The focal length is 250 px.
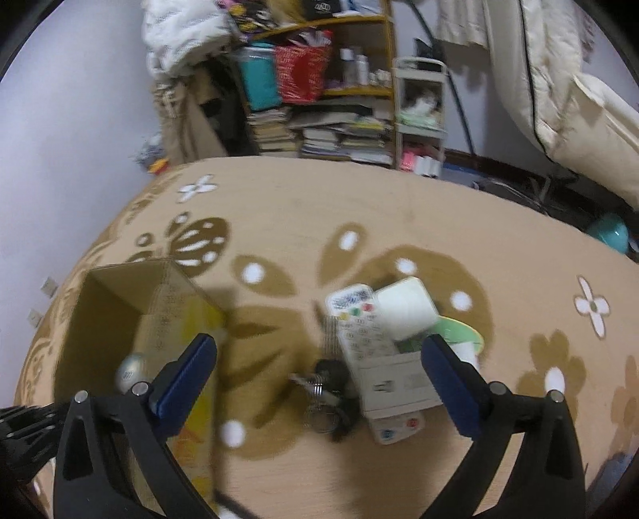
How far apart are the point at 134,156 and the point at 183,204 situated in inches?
39.58

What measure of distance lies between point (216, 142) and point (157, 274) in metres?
1.10

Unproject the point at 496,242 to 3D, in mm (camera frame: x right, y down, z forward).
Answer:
(230, -30, 255)

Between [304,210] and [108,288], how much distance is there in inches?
10.93

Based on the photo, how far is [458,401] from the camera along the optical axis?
0.07 meters

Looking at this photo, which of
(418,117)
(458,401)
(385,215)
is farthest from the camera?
(418,117)

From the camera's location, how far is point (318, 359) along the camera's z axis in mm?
215

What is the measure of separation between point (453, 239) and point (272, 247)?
0.22m

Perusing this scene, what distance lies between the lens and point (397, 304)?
0.670 feet

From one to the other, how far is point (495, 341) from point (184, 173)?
0.67 m

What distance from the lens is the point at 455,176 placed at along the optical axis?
102.1 centimetres

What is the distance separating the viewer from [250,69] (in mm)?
727

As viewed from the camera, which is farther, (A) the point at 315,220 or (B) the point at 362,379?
(A) the point at 315,220

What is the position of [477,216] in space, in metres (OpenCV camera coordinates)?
(0.224, -0.069, 0.290)

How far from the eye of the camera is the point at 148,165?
0.99m

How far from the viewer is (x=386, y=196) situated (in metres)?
0.34

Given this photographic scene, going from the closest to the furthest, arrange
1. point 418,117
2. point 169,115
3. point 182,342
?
point 182,342 < point 418,117 < point 169,115

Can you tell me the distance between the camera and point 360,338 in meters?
0.20

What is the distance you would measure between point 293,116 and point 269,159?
69.8 cm

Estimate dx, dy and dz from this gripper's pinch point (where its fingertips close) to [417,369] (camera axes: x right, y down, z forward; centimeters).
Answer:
(7.6, 4.4, 3.8)

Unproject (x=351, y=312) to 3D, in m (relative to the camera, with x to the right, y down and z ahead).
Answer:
(0.030, 0.041, 0.213)

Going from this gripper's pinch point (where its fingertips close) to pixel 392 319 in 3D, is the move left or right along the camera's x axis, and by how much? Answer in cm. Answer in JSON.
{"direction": "right", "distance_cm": 6.2}

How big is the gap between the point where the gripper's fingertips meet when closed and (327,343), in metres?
0.10

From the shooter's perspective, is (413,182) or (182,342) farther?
(413,182)

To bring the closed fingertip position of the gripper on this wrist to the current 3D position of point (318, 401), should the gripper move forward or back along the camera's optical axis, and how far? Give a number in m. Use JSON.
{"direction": "forward", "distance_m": 0.061}

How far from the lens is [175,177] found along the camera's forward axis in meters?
0.52

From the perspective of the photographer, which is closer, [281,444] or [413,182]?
[281,444]
